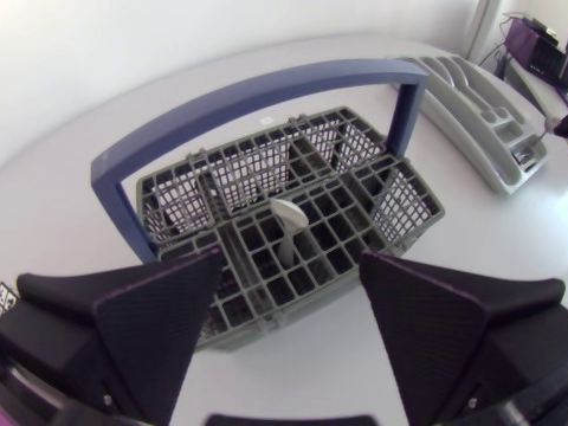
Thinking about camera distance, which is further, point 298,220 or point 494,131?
point 494,131

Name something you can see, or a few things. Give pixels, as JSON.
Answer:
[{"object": "basket", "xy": [404, 207]}]

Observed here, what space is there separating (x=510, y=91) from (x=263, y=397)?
970 millimetres

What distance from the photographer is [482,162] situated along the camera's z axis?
340 millimetres

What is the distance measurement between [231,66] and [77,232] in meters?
0.45

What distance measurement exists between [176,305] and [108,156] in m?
0.07

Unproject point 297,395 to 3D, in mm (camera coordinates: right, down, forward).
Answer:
(12, 181, 221)

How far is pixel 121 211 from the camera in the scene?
0.12 meters

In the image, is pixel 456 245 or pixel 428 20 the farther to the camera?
pixel 428 20

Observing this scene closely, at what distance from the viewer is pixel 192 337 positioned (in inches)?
3.29

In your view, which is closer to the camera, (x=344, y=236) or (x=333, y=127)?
(x=344, y=236)

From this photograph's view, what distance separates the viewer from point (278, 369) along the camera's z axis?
23.5 centimetres

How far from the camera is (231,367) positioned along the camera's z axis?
0.24m

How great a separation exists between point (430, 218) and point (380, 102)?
349 mm

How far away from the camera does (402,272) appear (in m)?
0.07

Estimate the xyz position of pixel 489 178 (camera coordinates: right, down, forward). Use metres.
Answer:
(0.333, -0.050, 0.341)

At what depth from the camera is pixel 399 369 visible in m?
0.07

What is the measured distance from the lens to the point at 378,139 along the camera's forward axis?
0.763 feet
